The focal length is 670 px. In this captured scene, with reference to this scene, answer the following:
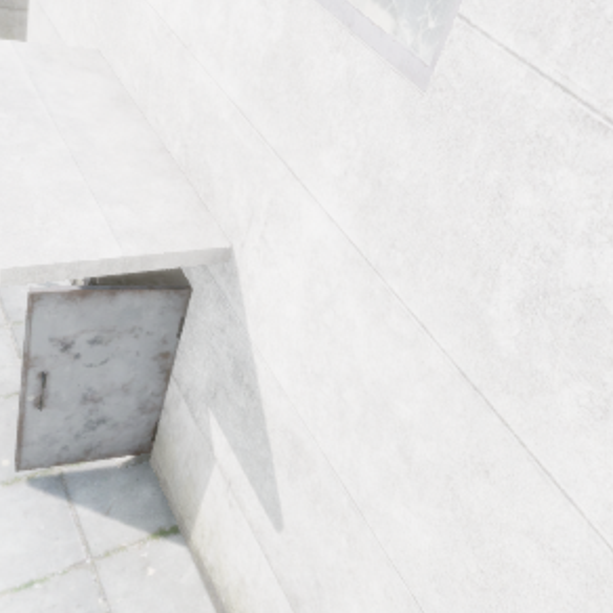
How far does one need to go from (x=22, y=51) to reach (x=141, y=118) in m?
1.34

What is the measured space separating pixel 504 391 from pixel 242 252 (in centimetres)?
245

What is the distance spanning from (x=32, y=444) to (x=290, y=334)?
3.14m

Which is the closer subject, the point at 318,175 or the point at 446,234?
the point at 446,234

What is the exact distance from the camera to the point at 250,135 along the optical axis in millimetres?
4544

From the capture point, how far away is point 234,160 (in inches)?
188

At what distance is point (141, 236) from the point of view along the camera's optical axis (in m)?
4.77

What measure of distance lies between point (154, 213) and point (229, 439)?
185cm

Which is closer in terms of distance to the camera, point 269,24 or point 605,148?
point 605,148

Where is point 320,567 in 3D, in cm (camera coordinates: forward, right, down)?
(456, 12, 170)

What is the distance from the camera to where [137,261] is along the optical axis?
15.2 ft

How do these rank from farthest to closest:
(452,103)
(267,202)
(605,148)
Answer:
(267,202) → (452,103) → (605,148)

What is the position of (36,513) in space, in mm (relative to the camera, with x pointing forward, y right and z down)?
(6429, -2328, 1795)

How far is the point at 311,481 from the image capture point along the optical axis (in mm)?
4503

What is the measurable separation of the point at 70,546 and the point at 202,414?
1702 millimetres

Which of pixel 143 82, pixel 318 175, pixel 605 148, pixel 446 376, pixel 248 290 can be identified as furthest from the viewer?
pixel 143 82

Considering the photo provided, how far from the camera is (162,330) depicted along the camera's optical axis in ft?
19.4

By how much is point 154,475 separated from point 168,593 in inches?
46.9

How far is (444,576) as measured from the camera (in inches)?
139

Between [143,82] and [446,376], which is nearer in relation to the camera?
[446,376]

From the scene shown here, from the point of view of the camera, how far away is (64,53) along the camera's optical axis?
652 cm

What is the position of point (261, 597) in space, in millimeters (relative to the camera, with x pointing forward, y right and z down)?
(5368, -305, 2191)

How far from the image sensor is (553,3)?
245 cm
